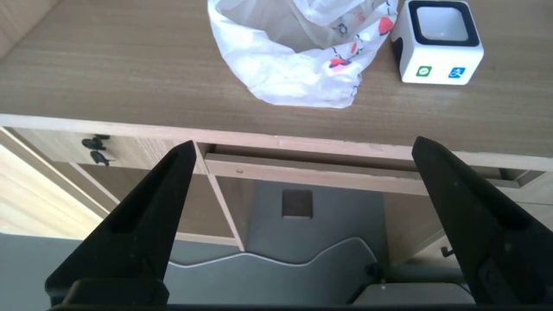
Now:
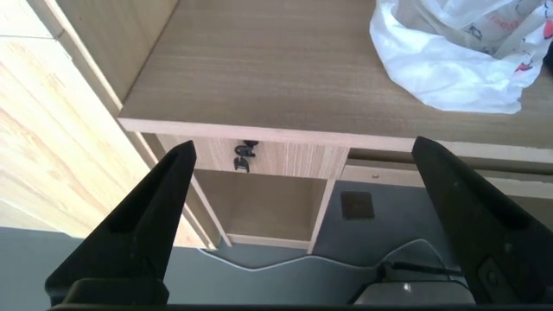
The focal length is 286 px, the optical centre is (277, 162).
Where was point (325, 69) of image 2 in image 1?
[178, 65]
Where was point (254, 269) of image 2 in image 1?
[187, 265]
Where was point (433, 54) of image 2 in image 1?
[255, 49]
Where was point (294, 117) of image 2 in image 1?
[127, 110]
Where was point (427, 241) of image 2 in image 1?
[362, 239]
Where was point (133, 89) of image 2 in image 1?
out of view
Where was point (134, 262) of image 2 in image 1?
on the gripper
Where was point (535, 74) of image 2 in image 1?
[358, 69]
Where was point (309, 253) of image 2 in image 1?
[243, 250]
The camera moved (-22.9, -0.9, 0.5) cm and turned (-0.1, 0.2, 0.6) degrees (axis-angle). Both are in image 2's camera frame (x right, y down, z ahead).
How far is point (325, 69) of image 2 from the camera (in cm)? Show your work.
In image 1: (178, 65)
Lens distortion: small
Without the rotation = (178, 65) rotated by (0.1, -0.2, -0.6) degrees = (176, 65)
Shift in x = 176 − 325 = -149 px
Pixels from centre = 176 − 277 = -101 px
Depth = (focal length × move right − pixels from centre × move ahead) / shift = (286 × (-22.9) − (-101) × 0.5) / (-149) = (-6549.4 − (-50.5)) / (-149) = -6498.9 / (-149) = 43.6 cm
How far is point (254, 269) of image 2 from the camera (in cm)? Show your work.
In image 1: (187, 265)
Lens distortion: small
Without the rotation = (187, 265) rotated by (0.1, -0.2, -0.6) degrees = (187, 265)
Shift in x = 187 − 254 = -67 px
Pixels from centre = 187 − 277 = -90 px
Depth = (focal length × move right − pixels from centre × move ahead) / shift = (286 × (-22.9) − (-90) × 0.5) / (-67) = (-6549.4 − (-45)) / (-67) = -6504.4 / (-67) = 97.1 cm
